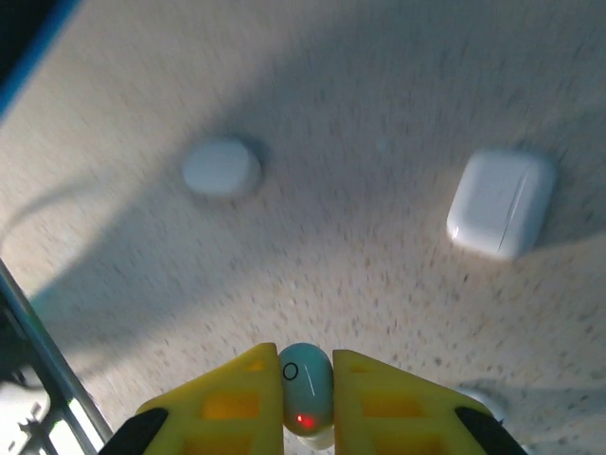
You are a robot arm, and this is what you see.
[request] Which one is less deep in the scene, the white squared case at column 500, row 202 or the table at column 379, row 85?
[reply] Pretty sure it's the white squared case.
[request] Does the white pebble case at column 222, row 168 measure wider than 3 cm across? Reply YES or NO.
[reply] YES.
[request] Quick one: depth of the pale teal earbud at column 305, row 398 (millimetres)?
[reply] I'd estimate 82 mm.
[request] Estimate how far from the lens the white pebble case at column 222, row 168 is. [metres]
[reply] I'd estimate 0.265 m.
